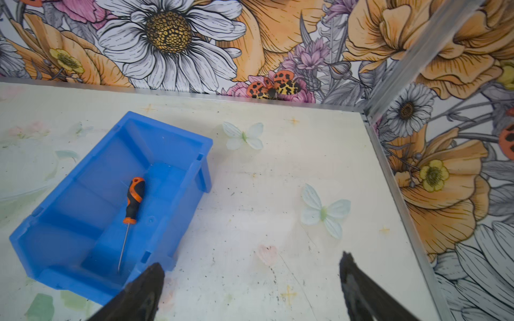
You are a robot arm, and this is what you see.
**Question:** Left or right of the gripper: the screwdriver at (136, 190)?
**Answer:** My answer: left.

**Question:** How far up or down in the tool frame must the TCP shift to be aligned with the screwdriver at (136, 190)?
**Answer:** Shift 91 mm down.

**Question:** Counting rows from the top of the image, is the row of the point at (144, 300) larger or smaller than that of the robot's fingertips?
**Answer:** The row number is larger for the point at (144, 300).

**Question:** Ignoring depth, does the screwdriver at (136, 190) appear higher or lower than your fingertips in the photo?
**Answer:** In the photo, the screwdriver at (136, 190) appears higher than the fingertips.

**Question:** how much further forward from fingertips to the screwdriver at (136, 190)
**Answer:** About 210 mm.

